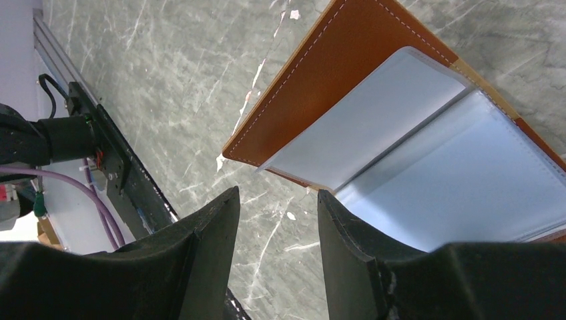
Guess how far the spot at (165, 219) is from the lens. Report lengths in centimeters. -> 36.0 cm
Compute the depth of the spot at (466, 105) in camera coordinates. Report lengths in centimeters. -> 13.0 cm
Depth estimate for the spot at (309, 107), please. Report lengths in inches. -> 4.5 in
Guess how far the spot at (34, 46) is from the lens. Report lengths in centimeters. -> 54.8 cm
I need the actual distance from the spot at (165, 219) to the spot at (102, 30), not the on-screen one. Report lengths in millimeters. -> 258 mm
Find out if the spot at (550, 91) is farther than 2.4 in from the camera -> yes
